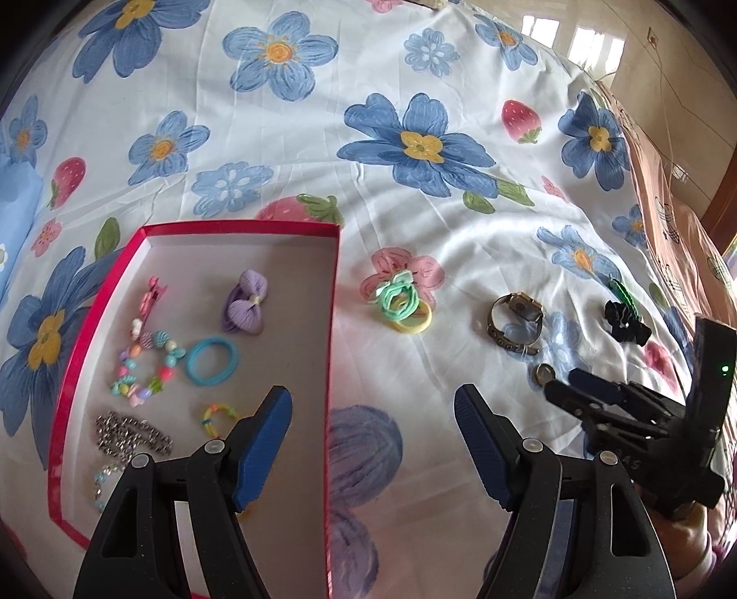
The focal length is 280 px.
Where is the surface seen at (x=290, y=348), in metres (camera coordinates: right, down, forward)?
(-0.058, 0.023, 0.192)

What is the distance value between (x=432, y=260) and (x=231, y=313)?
193 mm

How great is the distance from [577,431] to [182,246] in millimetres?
402

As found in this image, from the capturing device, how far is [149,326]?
0.18 metres

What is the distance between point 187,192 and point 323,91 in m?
0.26

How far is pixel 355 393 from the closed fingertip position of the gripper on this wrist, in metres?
0.06

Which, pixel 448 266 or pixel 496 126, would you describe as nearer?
pixel 448 266

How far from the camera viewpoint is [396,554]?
125 mm

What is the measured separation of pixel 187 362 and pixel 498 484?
0.20m

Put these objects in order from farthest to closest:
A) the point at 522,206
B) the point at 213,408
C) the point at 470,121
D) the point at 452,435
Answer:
the point at 470,121 > the point at 522,206 > the point at 452,435 > the point at 213,408

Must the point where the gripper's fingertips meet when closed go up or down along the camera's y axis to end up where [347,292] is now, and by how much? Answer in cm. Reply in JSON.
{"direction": "up", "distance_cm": 5.5}

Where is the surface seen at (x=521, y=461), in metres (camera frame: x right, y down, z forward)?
(0.043, 0.042, 0.065)

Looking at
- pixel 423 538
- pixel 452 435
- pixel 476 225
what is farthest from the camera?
pixel 476 225

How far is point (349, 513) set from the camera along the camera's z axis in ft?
0.45

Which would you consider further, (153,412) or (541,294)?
(541,294)

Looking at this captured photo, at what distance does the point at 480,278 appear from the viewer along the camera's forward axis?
27.4cm

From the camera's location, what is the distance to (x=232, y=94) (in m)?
0.29

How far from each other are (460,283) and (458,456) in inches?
6.47

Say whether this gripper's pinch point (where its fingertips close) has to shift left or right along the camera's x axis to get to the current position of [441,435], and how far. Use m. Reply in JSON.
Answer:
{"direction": "right", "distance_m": 0.047}

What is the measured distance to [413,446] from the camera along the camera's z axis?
169mm

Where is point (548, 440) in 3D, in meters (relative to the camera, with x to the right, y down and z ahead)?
(0.139, 0.099, 0.178)

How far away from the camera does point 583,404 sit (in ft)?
0.49

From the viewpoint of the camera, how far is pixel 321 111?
366 mm

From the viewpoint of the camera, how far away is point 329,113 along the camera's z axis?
14.65 inches

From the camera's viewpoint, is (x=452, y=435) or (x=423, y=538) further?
(x=452, y=435)

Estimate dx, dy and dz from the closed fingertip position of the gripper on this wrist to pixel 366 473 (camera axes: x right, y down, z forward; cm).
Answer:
(-0.4, 6.2, 2.4)

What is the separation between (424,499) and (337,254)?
18.3 cm
